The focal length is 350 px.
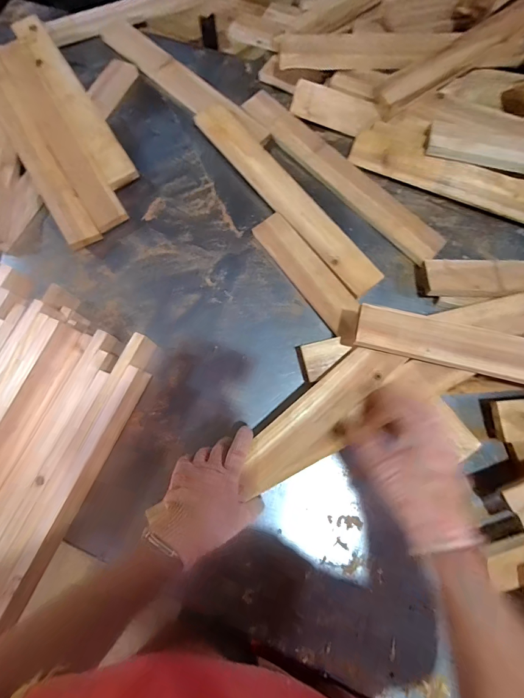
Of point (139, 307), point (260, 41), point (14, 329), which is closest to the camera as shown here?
point (14, 329)

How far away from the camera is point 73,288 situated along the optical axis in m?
0.636

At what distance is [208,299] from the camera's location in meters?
0.627

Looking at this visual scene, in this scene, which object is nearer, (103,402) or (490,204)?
(103,402)

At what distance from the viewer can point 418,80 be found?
0.645m

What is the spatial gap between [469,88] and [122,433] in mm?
910

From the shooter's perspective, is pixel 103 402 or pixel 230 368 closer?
pixel 103 402

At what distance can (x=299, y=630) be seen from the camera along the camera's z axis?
0.495 metres

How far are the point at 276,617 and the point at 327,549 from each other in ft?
0.382

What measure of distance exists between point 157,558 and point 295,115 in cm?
80.3

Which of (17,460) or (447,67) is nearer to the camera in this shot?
(17,460)

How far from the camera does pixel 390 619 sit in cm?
49.8

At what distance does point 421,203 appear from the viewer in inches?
26.19

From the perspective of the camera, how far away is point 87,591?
0.355 m

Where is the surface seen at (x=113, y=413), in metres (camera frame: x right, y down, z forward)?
(-0.222, 0.096, 0.521)

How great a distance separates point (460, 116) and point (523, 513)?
0.683 m

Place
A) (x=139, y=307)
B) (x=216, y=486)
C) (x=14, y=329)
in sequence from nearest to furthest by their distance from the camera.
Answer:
(x=216, y=486) → (x=14, y=329) → (x=139, y=307)

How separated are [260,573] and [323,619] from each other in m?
0.109

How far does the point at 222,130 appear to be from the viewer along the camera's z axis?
69.2 centimetres

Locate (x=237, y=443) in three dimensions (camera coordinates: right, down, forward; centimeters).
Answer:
(-3.5, 13.3, 49.2)

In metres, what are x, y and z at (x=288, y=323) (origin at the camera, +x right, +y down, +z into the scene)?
(0.046, -0.045, 0.607)

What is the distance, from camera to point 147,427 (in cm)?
56.6

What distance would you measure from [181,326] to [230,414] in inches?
6.98
